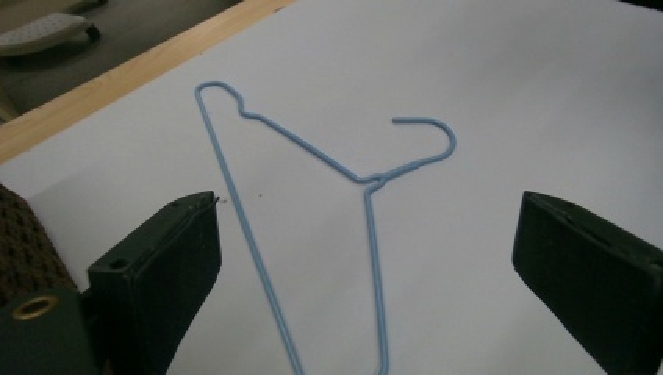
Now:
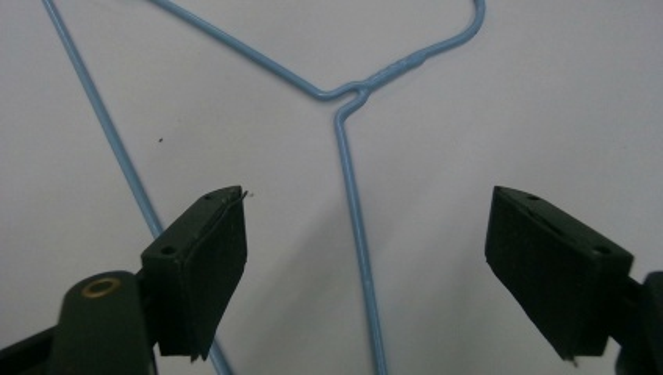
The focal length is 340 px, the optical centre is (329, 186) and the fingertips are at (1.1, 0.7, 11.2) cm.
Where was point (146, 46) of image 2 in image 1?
[258, 144]
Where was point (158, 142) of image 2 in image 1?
[259, 197]
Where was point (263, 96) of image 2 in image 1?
[323, 177]
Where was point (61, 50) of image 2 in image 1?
[208, 142]
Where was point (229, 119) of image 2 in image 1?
[302, 188]
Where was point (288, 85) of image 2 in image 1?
[338, 172]
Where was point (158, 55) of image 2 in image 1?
[265, 149]
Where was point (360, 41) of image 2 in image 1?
[382, 153]
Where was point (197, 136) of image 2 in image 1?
[282, 195]
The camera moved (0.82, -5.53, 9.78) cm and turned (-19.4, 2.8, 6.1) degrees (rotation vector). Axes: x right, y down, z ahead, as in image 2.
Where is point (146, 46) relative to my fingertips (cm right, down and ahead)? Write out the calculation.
In image 1: (258, 144)
Lens distortion: small
With the camera's turn undone = (258, 144) rotated by (19.4, -2.8, -6.1) degrees = (221, 26)
Disparity in x = 221 − 146 = 75 px
Pixels from centre = 221 − 329 = -108 px
Depth = (focal length × move right − pixels from centre × move ahead) / disparity = (340 × 0.82 − (-108) × 9.78) / 75 = (278.8 − (-1056.24)) / 75 = 1335.04 / 75 = 17.8 cm
Right of the camera ≈ -9.7 cm
Down from the camera ≈ -7.5 cm
From the fingertips = (right, down, depth) − fingertips = (-9.7, -7.5, 17.8) − (1.1, 0.7, 11.2) = (-10.8, -8.2, 6.6) cm
If I closed now, would that point be between the fingertips? no
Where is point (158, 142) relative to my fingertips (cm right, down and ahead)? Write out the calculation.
In image 1: (259, 197)
Lens distortion: small
With the camera's turn undone = (259, 197) rotated by (19.4, -2.8, -6.1) degrees = (233, 87)
Disparity in x = 233 − 158 = 75 px
Pixels from centre = 233 − 329 = -96 px
Depth = (focal length × move right − pixels from centre × move ahead) / disparity = (340 × 0.82 − (-96) × 9.78) / 75 = (278.8 − (-938.88)) / 75 = 1217.68 / 75 = 16.2 cm
Right of the camera = (x − centre x) × depth / focal length = (158 − 329) × 16.2 / 340 = -8.1 cm
Down from the camera = (y − centre y) × depth / focal length = (142 − 186) × 16.2 / 340 = -2.1 cm
From the fingertips = (right, down, depth) − fingertips = (-8.1, -2.1, 16.2) − (1.1, 0.7, 11.2) = (-9.2, -2.8, 5.0) cm
If I closed now, would that point be between the fingertips? no
